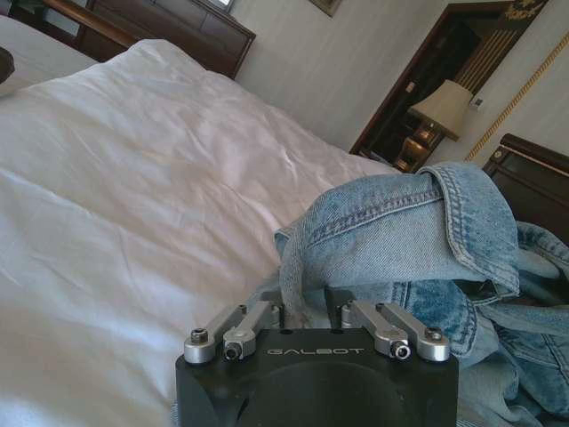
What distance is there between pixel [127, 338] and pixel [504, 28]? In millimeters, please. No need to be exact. 3379 mm
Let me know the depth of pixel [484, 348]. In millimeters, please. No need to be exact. 260 mm
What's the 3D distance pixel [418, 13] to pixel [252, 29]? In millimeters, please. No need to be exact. 1660 mm
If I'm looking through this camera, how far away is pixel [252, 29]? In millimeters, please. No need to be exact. 3221 mm
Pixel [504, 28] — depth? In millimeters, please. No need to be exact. 2658 mm
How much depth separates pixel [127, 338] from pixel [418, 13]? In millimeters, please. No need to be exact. 3219 mm
